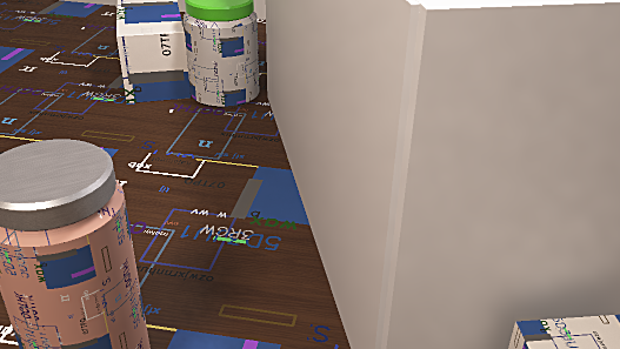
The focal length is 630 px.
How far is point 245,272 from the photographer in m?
0.463

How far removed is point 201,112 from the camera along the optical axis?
67.4 cm

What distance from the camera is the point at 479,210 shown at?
0.294 meters

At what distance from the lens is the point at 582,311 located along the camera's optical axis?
0.351 m

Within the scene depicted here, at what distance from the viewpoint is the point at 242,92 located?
67.3cm

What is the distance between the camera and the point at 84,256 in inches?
11.65

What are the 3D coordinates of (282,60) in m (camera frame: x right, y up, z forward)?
(-0.024, 0.103, 0.573)

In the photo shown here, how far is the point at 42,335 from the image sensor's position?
0.314 meters

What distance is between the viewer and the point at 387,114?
11.11 inches

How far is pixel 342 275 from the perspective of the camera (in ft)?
1.334
